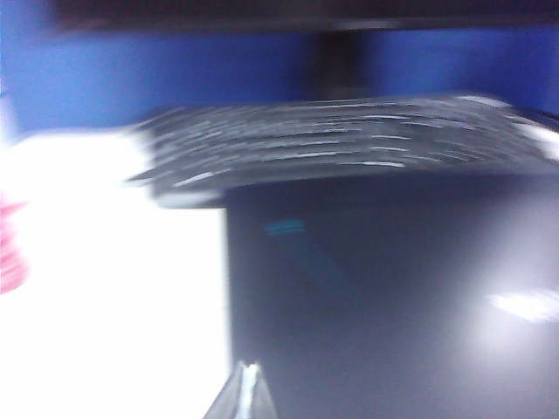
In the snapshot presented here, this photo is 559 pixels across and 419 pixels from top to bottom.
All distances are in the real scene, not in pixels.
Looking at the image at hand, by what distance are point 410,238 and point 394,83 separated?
0.418 metres

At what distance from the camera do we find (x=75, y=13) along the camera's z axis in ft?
1.106

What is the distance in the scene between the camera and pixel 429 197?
0.324 m

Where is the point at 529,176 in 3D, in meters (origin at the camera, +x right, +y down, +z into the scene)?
(0.224, -0.031, 0.369)

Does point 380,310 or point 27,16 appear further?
point 27,16

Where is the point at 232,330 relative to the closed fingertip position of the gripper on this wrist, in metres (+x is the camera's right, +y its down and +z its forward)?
(-0.017, 0.021, 0.101)

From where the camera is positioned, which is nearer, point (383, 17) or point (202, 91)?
point (383, 17)

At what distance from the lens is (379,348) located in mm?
191

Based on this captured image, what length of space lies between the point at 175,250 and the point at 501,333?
210mm

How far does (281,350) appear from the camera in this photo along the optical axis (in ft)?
0.613

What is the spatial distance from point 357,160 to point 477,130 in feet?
0.541

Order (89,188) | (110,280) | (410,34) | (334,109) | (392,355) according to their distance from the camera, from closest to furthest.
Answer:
(392,355), (110,280), (89,188), (334,109), (410,34)

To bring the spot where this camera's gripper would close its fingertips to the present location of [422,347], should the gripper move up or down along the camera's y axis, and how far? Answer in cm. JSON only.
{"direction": "down", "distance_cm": 2.9}

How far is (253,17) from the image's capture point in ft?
1.243

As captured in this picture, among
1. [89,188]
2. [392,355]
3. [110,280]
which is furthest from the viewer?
[89,188]

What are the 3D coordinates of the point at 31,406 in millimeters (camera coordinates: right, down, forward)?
(-116, 89, 180)

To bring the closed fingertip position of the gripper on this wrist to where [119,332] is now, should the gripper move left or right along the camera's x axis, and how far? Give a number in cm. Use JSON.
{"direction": "left", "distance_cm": 8.4}

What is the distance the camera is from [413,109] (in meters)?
0.470

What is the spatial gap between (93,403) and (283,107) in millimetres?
343

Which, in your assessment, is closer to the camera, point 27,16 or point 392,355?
point 392,355

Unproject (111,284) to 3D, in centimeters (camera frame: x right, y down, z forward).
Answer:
(-11.2, 4.7, 25.3)

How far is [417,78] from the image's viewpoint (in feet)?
2.058

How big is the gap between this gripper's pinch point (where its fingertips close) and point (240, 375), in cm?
0.5

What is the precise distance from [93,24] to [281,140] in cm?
19.4

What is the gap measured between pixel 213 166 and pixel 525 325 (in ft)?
0.877

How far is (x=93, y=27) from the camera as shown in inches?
13.63

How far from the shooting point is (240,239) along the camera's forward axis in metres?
0.262
